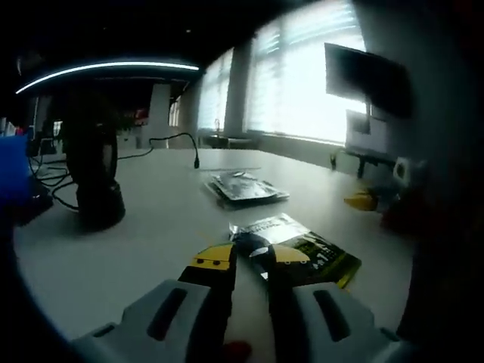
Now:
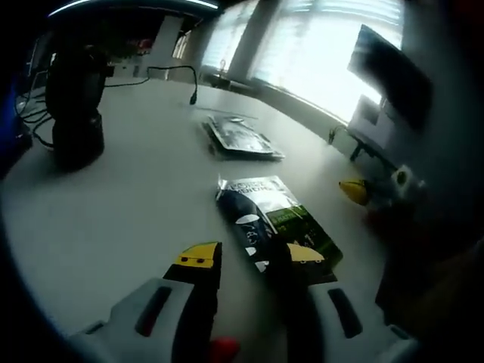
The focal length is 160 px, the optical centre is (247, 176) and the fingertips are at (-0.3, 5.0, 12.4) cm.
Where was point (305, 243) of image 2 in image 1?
[319, 260]
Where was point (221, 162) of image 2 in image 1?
[231, 213]
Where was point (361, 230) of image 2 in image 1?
[380, 234]
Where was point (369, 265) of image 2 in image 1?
[392, 263]
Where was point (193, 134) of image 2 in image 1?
[202, 193]
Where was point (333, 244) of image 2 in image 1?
[348, 255]
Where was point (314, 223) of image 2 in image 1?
[326, 243]
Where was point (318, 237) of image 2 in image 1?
[331, 253]
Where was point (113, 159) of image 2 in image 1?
[133, 221]
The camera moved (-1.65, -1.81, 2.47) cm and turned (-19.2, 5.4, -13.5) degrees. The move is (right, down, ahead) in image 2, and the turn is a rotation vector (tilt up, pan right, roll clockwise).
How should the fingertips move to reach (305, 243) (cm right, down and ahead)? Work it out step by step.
Same point in image 1: (319, 260)
Lens distortion: too large to triangulate
Estimated depth ≈ 16.0 cm
Right of the camera ≈ 6.6 cm
Down from the camera ≈ 7.4 cm
From the fingertips = (right, down, depth) − fingertips = (6.6, 7.4, 16.0) − (-0.3, 5.0, 12.4) = (6.9, 2.4, 3.6) cm
Between the fingers? no
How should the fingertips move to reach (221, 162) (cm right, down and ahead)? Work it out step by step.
Same point in image 1: (231, 213)
Lens distortion: small
Corrected for the turn = (231, 213) rotated by (19.2, -5.4, 13.5) degrees = (214, 153)
Shift in y = 153 − 162 = -9 px, too small to triangulate
Estimated depth ≈ 25.2 cm
Right of the camera = (x − centre x) × depth / focal length = (221 − 247) × 25.2 / 160 = -4.1 cm
Down from the camera = (y − centre y) × depth / focal length = (162 − 176) × 25.2 / 160 = -2.2 cm
From the fingertips = (right, down, depth) − fingertips = (-4.1, -2.2, 25.2) − (-0.3, 5.0, 12.4) = (-3.8, -7.2, 12.8) cm
Between the fingers? no
